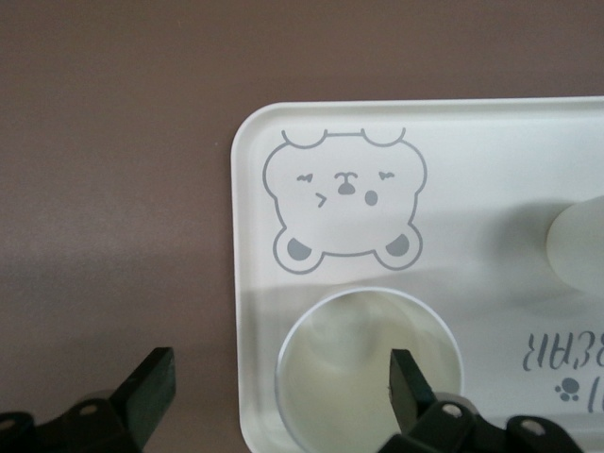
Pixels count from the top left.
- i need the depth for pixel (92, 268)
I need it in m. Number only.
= 0.227
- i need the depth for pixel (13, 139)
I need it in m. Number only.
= 0.227
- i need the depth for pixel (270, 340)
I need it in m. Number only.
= 0.226
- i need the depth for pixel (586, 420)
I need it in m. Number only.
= 0.233
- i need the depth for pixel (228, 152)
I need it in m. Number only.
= 0.231
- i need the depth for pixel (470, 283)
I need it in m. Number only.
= 0.232
